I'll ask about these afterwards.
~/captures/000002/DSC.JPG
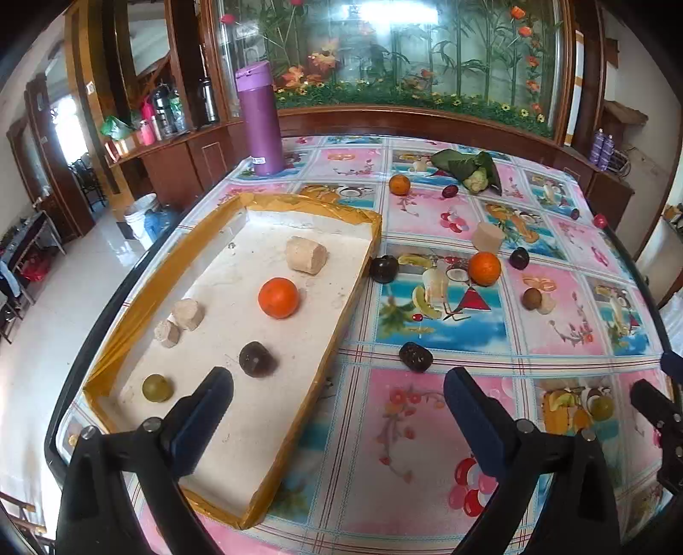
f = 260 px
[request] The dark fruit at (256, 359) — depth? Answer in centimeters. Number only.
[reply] 18.0
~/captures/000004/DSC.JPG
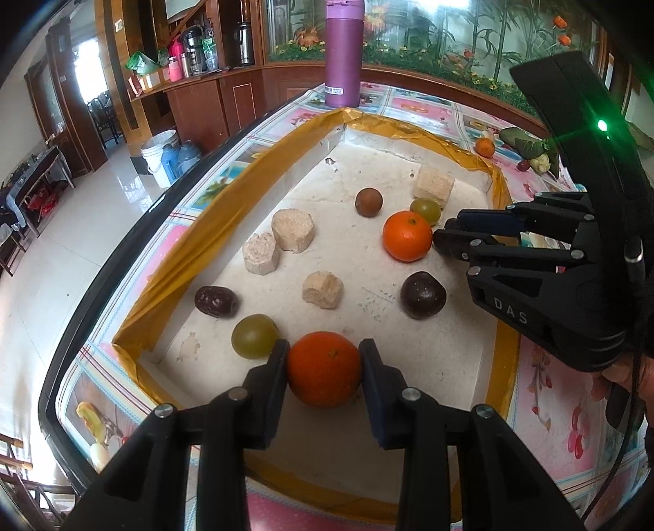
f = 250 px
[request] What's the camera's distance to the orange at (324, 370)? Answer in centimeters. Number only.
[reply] 9.3
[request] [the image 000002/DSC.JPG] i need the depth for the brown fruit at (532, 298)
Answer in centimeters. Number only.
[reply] 20.4
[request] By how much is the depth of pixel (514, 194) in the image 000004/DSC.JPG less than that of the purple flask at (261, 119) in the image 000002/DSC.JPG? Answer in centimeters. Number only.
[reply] 13.6
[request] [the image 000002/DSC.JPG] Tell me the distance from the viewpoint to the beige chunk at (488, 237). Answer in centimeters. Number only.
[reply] 25.0
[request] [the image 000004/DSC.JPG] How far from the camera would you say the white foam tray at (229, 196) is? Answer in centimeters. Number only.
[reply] 14.5
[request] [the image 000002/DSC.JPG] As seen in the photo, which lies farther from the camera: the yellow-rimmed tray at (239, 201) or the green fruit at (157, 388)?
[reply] yellow-rimmed tray
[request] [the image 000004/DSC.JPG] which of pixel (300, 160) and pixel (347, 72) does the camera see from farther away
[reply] pixel (347, 72)
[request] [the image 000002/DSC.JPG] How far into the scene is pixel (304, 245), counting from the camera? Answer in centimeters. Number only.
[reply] 24.4
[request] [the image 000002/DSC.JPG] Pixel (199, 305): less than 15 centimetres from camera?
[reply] Nope
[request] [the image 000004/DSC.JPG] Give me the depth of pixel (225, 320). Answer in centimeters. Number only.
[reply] 14.3
